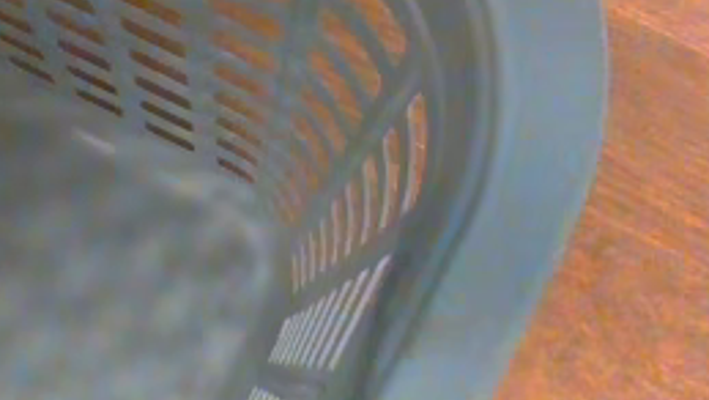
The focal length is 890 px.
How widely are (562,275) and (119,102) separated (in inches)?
8.69

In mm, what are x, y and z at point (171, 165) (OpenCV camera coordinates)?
(-83, -15, 395)

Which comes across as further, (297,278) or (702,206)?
(702,206)

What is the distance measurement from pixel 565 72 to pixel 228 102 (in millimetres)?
182

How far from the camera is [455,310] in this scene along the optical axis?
0.142 m

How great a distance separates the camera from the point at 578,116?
14.9cm

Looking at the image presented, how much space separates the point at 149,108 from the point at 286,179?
6.5 centimetres

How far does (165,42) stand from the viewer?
0.293 m

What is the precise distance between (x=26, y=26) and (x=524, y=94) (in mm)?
247

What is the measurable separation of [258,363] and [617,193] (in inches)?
7.60

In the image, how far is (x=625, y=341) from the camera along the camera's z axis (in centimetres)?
43.4

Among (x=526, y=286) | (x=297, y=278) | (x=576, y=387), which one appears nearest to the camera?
(x=526, y=286)

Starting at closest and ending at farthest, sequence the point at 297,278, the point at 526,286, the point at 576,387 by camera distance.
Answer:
the point at 526,286 < the point at 297,278 < the point at 576,387

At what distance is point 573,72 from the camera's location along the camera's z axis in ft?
0.494

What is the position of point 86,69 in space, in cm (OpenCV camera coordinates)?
(-10.9, -5.3, 34.9)

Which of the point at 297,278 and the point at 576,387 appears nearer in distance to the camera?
the point at 297,278

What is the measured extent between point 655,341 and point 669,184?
0.075 meters

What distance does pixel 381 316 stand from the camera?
15.1 centimetres

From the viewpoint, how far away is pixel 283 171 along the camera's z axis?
0.345 meters

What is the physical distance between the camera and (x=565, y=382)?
1.400 feet

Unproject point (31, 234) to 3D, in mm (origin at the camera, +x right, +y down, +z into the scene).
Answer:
(-146, 16, 386)

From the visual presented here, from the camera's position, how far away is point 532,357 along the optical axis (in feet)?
1.402
